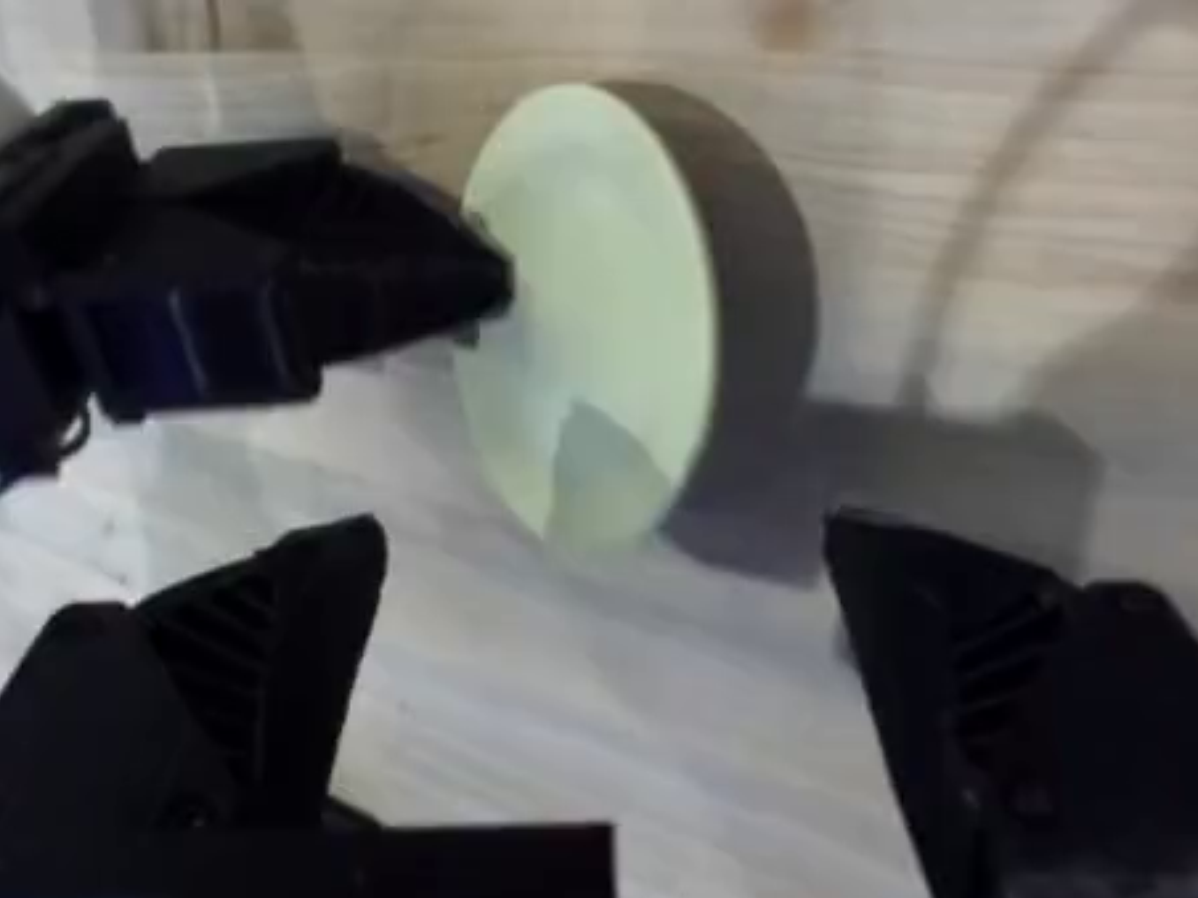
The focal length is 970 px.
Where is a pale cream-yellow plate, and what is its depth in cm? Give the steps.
Position in the image: (589, 372)
Opposite edges: (587, 86), (587, 547)
Span in the image = 547 − 86 = 461 px
Actual span ≈ 11.1 cm
Distance = focal length × actual span / span in the image = 970 × 11.1 / 461 = 23.4 cm
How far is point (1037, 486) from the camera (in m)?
0.22
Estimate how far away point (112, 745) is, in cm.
12.1
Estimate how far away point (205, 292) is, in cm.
21.6
